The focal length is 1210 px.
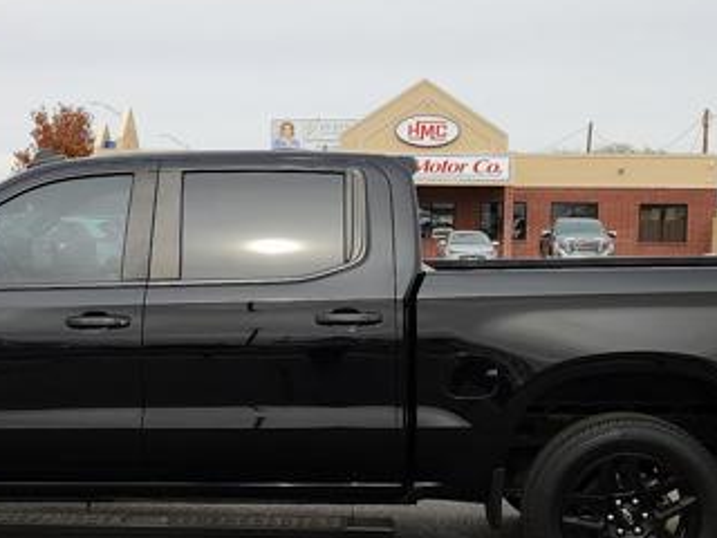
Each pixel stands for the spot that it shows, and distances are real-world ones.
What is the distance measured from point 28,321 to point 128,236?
0.56m

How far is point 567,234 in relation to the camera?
3622 cm

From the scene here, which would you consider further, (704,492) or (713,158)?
(713,158)

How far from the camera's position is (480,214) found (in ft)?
171

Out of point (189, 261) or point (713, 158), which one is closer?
point (189, 261)

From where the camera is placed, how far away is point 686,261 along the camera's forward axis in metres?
5.41

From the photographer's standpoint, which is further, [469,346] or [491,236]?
[491,236]

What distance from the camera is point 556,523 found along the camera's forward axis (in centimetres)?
494

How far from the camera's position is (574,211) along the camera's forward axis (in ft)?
169

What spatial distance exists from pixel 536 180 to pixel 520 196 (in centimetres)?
91

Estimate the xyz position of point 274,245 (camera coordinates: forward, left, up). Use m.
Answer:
(5.11, 0.36, 0.10)

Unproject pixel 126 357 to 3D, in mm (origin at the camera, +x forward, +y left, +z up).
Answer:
(4902, 955, -363)

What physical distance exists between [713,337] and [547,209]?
155ft

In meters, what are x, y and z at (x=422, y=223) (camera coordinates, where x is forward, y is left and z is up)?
(5.34, -0.27, 0.20)

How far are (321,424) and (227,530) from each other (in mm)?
589

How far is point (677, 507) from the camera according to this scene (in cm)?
497

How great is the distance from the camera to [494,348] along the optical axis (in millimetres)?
4954

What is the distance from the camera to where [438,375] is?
497cm

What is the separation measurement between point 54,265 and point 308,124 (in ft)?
163

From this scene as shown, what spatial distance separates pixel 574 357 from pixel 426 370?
1.91 ft

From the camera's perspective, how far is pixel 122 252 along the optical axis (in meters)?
5.07
